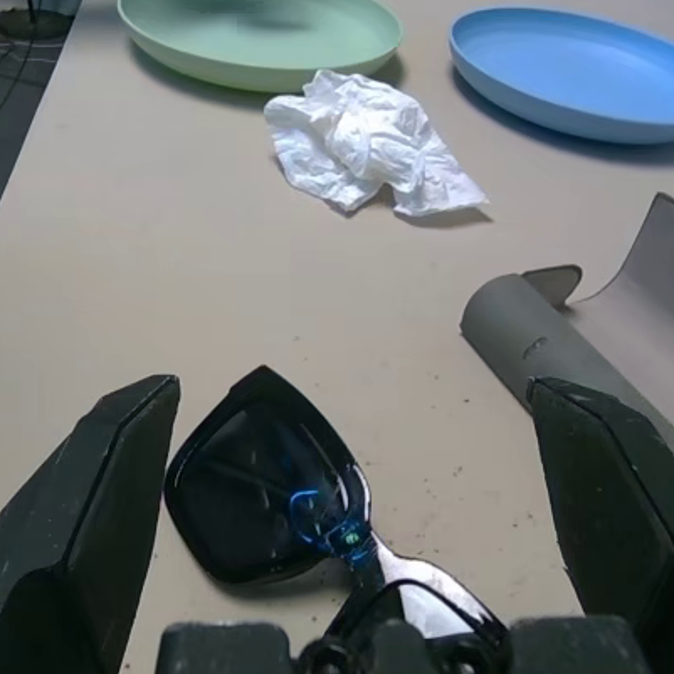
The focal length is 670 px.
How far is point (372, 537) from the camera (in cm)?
17.9
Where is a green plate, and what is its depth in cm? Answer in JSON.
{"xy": [241, 27], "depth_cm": 46.8}
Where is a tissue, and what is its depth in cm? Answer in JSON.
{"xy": [352, 136], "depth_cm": 31.8}
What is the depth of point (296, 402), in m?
0.200
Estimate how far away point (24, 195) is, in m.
0.291
